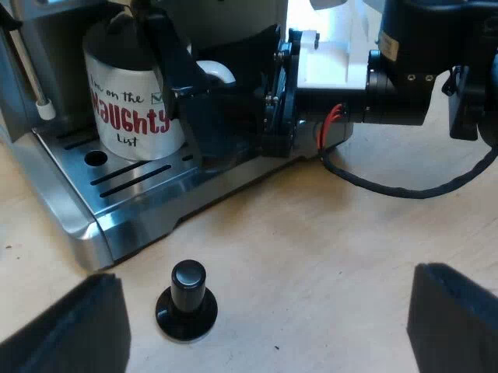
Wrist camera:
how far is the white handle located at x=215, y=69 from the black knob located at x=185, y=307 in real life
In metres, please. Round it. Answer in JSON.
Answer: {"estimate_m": 0.18}
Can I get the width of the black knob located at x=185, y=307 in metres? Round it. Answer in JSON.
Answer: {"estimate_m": 0.05}
